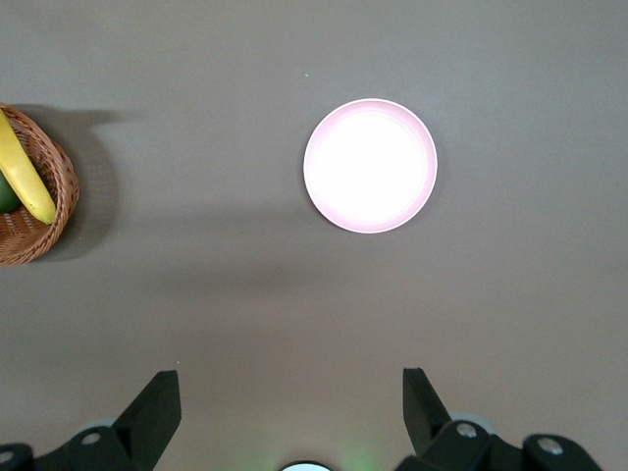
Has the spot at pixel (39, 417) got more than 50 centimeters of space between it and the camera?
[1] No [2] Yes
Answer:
2
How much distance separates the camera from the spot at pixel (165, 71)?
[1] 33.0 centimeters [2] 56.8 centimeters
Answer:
2
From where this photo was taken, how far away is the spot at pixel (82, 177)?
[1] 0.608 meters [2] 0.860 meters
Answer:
1
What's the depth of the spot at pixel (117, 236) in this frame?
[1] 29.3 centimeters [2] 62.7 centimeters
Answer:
2
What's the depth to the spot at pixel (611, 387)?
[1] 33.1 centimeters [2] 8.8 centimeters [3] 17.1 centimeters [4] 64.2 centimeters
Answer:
4
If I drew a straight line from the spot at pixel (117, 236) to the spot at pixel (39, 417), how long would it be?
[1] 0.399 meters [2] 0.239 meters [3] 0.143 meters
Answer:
1
